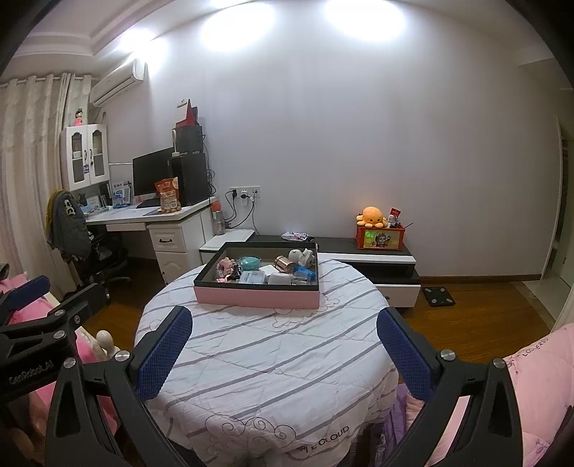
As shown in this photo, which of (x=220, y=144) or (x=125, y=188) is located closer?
(x=220, y=144)

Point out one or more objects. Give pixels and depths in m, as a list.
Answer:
- teal round case [249,262]: 0.601 m
- copper cylinder [283,264]: 0.562 m
- striped white cloth [265,363]: 0.326 m
- low dark cabinet [377,259]: 1.310 m

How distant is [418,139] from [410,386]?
1.738 m

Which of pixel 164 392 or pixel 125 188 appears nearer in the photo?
pixel 164 392

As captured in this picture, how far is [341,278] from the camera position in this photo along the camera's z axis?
21.84 inches

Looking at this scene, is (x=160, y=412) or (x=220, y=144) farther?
(x=220, y=144)

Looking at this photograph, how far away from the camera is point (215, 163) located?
63.97 inches

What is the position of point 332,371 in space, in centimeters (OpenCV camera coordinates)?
(7.8, 19.6, 30.0)

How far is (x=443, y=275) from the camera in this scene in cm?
159.3

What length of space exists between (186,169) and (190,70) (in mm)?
989

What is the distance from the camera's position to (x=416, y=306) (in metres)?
1.385

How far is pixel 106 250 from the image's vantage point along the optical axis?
1.533 meters

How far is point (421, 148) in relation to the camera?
4.207 feet

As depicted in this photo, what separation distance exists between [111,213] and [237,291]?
6.398 ft

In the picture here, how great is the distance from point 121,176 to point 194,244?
1443 mm

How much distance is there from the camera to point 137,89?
1.445 metres

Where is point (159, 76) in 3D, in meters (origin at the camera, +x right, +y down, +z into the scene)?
(-1.160, -1.594, 1.374)

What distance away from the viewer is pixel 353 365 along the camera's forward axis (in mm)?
306
